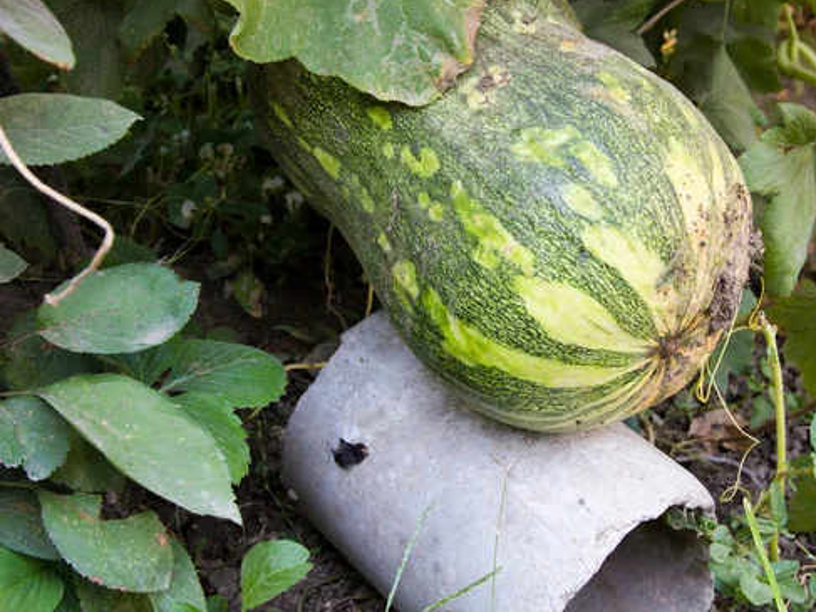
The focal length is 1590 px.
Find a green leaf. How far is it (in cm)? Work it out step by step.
Pixel: (148, 440)
Edge pixels: (62, 381), (240, 515)
Apparent size = √((240 − 62)² + (515 − 381)²) = 223 px
Physical size ≈ 11.4 cm
Distance from the camera = focal length × physical size / apparent size = 1590 × 11.4 / 223 = 81.3 cm
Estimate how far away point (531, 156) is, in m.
0.91
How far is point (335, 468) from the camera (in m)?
1.02
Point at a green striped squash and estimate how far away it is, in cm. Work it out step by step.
Pixel: (530, 217)
Edge pixels: (258, 66), (724, 331)
Apparent size = √((724 − 258)² + (331 − 66)²) = 536 px
Physical size ≈ 31.2 cm
Distance from the camera = focal length × physical size / apparent size = 1590 × 31.2 / 536 = 92.6 cm
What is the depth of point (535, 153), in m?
0.92
